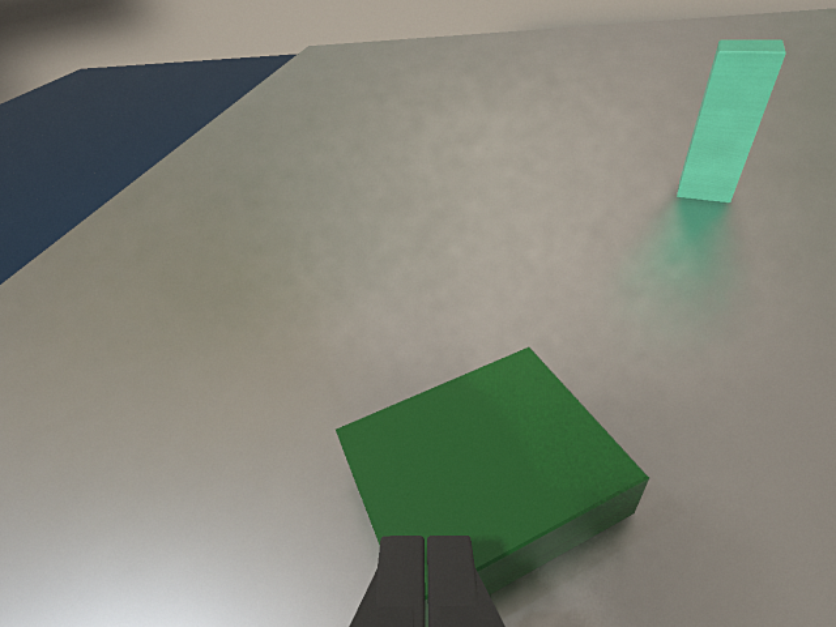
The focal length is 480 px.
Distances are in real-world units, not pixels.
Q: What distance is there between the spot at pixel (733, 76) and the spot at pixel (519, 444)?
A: 25.0 cm.
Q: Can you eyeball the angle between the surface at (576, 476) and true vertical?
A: 90 deg.
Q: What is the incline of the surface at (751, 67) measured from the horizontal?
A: 90 deg.
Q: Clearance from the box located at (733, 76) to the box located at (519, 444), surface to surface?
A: 19.8 cm.
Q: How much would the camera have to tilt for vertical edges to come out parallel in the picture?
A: 42 deg.
